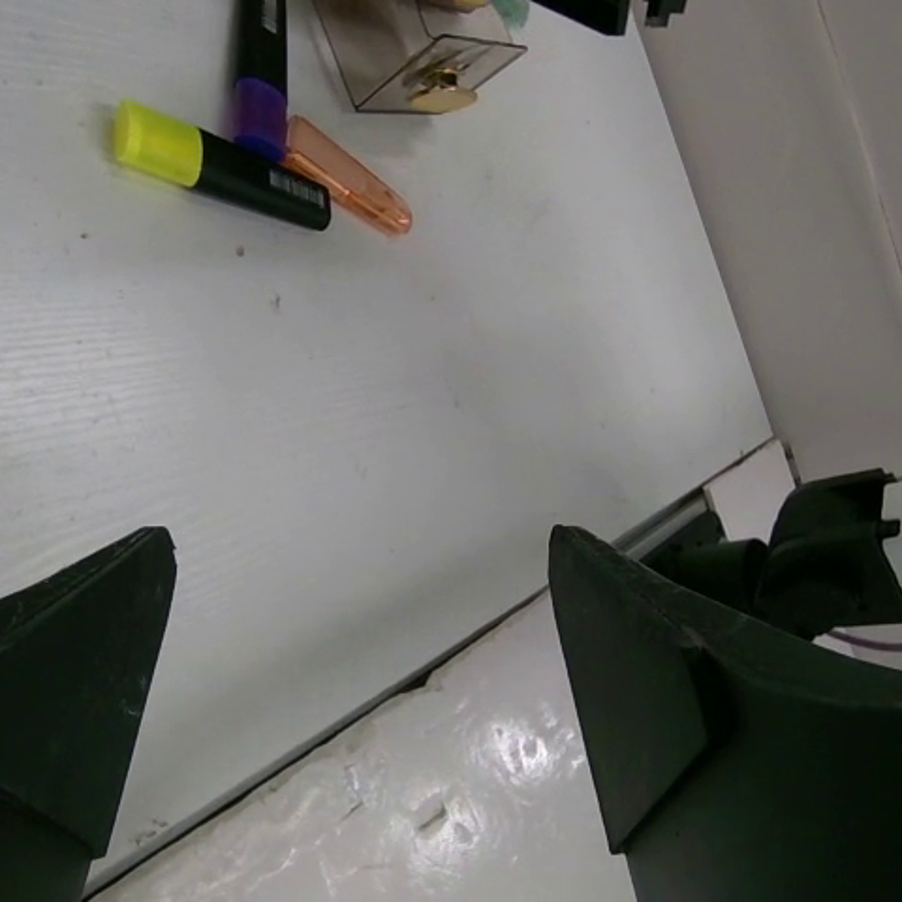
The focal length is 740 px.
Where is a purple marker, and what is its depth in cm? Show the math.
Location: (260, 89)
Endpoints: (237, 80), (286, 80)
Apparent size = 286 - 237 = 49 px
Physical size ≈ 2.4 cm
Depth = focal length * physical size / apparent size = 740 * 2.4 / 49 = 36.2 cm
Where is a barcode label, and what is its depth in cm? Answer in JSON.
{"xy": [311, 192], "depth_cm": 34.8}
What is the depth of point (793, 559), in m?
0.420
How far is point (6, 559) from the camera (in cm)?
23.6
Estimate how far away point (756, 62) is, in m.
0.671
